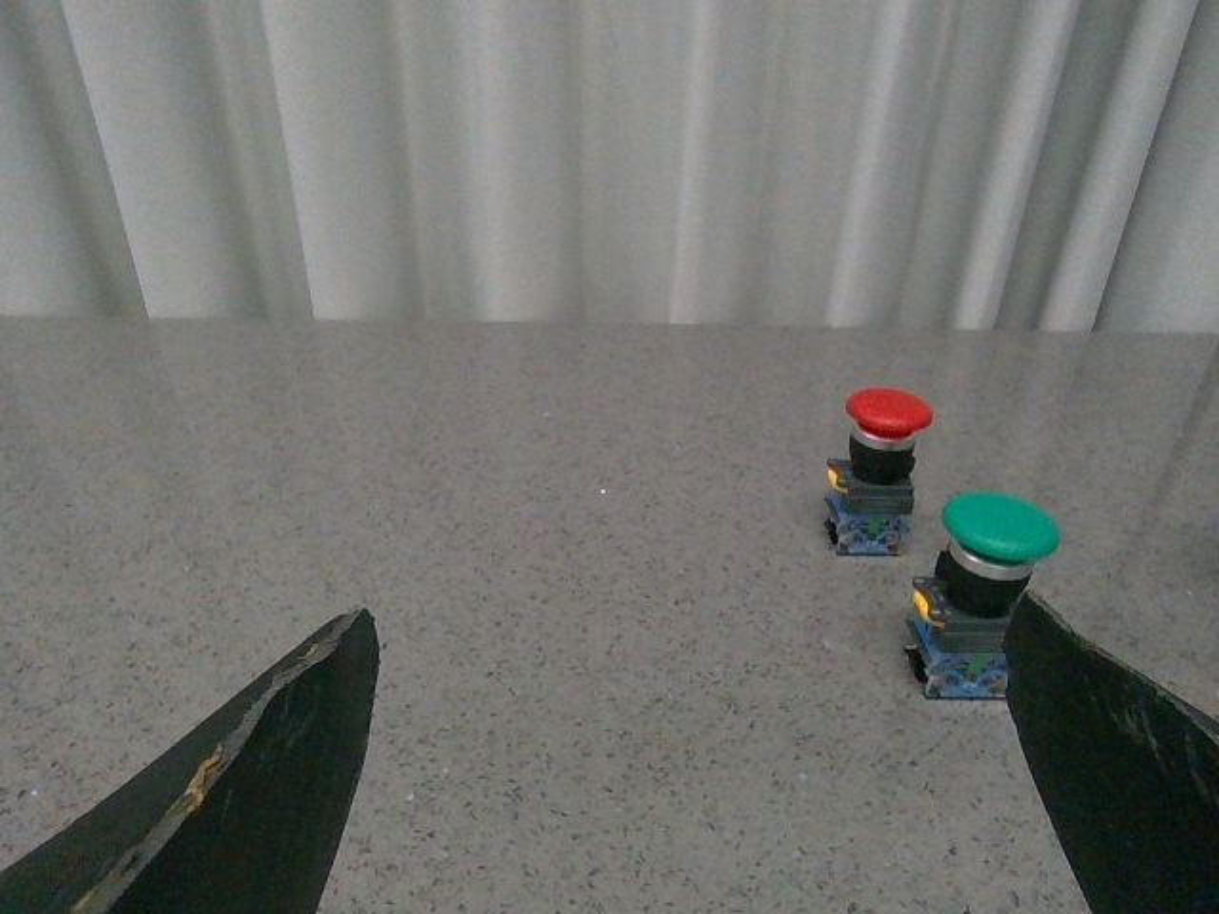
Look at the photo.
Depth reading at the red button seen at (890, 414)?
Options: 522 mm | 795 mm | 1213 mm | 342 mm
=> 342 mm
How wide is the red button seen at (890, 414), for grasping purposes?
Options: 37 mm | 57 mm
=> 37 mm
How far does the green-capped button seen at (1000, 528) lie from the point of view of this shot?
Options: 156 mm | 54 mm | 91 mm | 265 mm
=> 265 mm
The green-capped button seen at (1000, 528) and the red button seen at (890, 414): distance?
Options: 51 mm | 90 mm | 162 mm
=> 90 mm
